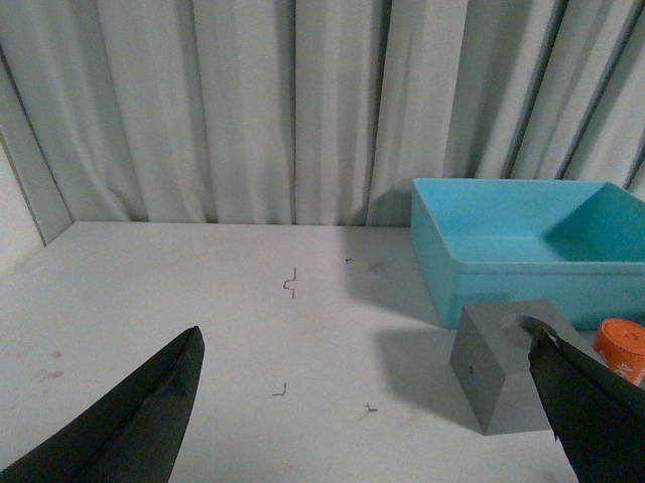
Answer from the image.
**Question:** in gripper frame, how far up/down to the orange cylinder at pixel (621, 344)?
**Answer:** down: 18.1 centimeters

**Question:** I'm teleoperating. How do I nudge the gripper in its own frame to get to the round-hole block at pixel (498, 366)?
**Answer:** right: 13.5 centimeters; down: 17.9 centimeters; forward: 15.7 centimeters

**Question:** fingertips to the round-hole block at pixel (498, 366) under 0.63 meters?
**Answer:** yes

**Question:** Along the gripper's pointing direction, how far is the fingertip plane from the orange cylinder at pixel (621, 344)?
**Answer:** 18.4 centimeters

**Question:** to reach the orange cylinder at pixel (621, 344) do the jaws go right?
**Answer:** yes

